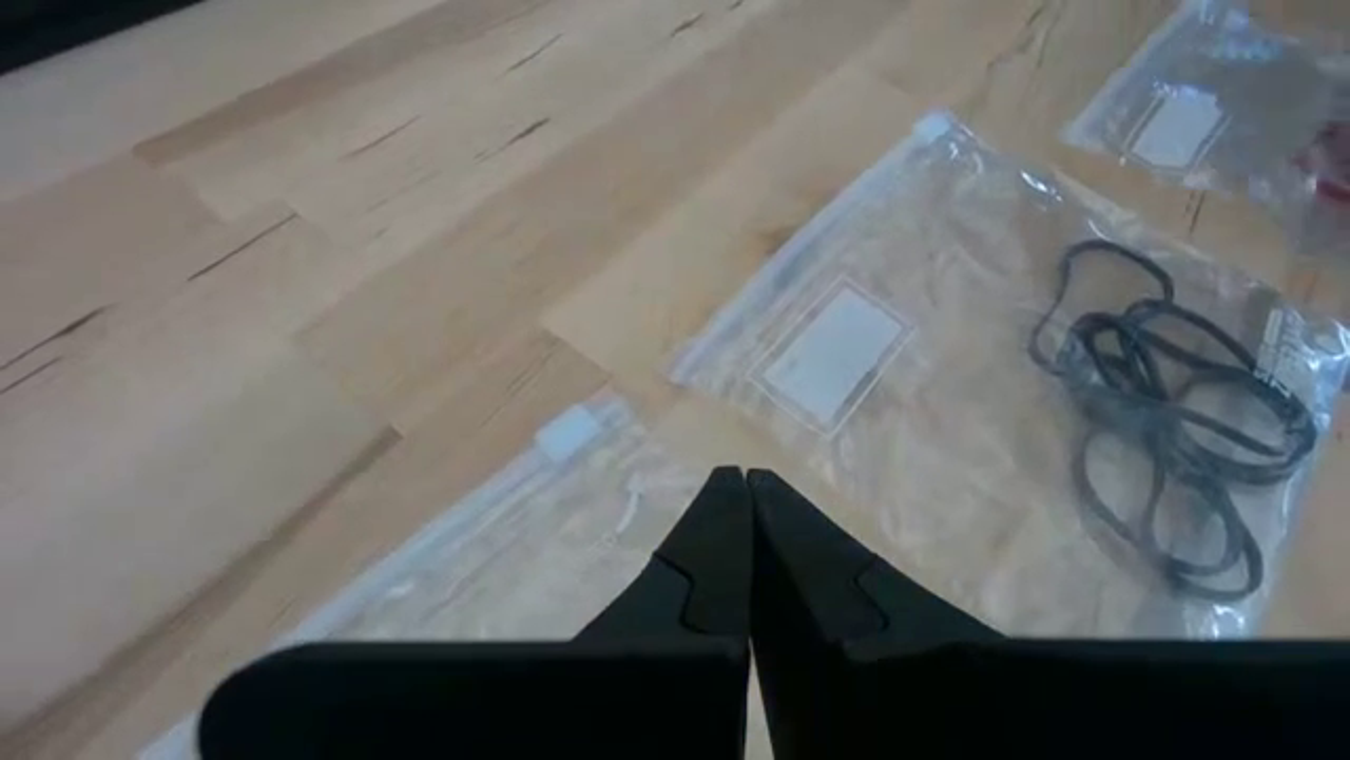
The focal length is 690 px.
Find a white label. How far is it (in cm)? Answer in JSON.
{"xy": [1173, 138], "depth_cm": 28.0}
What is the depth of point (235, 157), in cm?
20.4
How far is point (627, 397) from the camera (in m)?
0.178
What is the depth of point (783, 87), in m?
0.261
